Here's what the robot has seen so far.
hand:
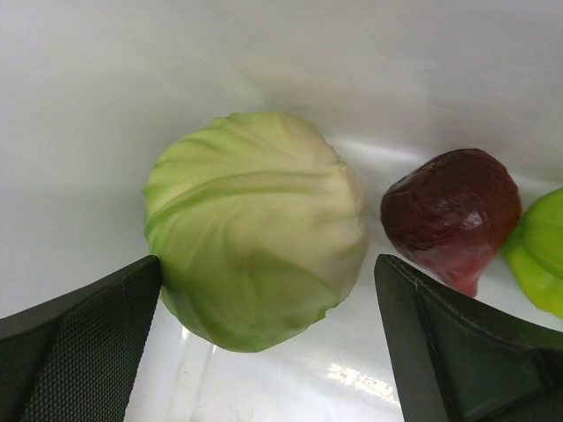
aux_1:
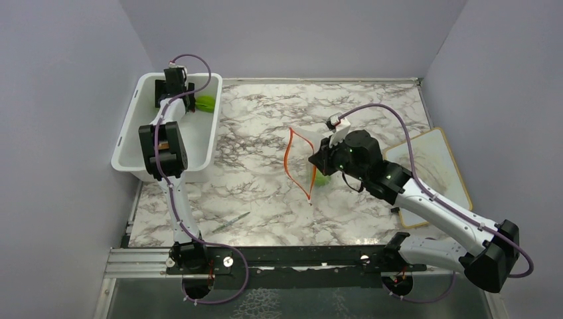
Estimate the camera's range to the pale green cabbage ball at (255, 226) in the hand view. Close to 12.9 cm.
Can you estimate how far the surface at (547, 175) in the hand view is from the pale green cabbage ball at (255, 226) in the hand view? Close to 11.1 cm.
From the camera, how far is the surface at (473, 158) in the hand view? About 13.8 cm from the camera.
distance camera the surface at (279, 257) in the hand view 12.8 cm from the camera.
